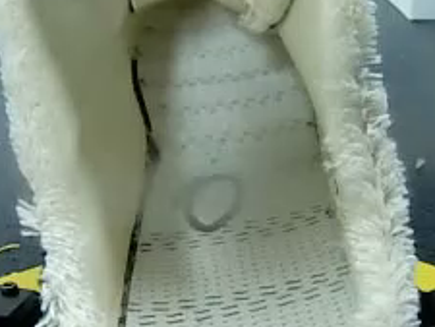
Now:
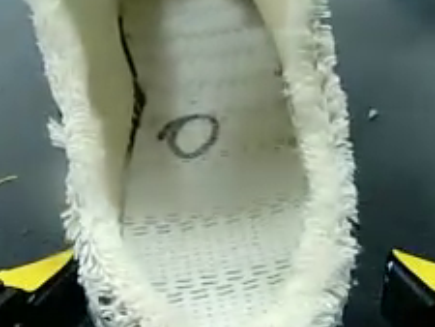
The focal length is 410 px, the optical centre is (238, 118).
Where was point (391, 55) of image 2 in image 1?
[430, 93]
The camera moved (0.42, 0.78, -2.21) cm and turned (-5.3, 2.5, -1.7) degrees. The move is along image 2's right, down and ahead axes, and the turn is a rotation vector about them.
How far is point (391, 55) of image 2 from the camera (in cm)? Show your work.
Same point in image 1: (430, 93)
Lens distortion: too large to triangulate
Estimated depth ≈ 22.0 cm
